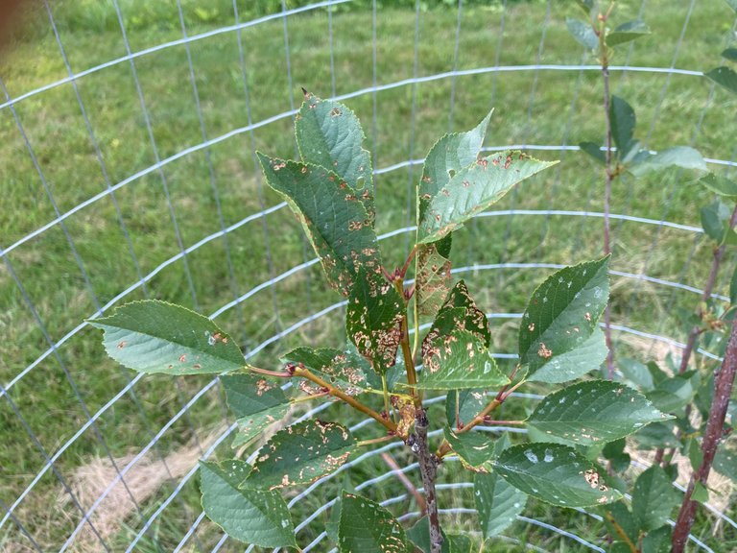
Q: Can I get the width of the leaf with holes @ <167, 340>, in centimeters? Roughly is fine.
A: 3cm
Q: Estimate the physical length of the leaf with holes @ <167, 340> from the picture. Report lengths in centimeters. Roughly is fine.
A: 7cm
